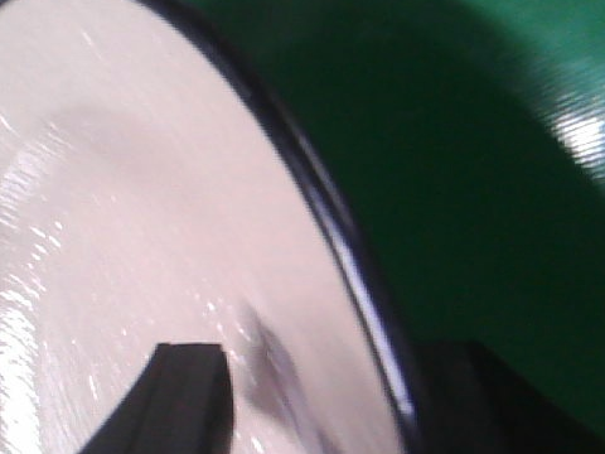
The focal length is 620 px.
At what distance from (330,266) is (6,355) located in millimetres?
156

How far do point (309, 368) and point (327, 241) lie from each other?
32 millimetres

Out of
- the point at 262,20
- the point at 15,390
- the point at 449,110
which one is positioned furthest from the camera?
the point at 15,390

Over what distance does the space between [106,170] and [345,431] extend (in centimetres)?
8.6

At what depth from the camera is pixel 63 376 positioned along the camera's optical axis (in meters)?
0.19

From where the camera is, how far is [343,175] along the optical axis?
153 millimetres

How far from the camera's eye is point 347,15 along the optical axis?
5.87 inches

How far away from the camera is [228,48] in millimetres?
101

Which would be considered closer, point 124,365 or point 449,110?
point 449,110

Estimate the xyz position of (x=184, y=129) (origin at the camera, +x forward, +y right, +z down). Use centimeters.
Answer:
(12.1, -2.3, -1.9)

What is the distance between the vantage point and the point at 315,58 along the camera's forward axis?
0.16 m

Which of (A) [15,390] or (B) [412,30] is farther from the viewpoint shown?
(A) [15,390]

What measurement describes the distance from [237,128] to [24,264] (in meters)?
0.12

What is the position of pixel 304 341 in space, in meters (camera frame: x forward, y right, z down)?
(0.112, 0.000, 0.021)

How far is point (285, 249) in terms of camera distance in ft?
0.35

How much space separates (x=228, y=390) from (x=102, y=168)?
7.4cm

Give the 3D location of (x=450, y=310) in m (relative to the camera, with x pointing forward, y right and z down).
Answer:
(0.137, 0.032, 0.019)

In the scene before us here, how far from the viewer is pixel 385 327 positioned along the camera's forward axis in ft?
0.28

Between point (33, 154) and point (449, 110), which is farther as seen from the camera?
point (33, 154)

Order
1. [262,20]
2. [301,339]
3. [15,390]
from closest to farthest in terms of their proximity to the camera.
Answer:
[301,339] → [262,20] → [15,390]

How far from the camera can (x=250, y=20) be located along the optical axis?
167mm

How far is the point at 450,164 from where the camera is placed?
0.14 metres
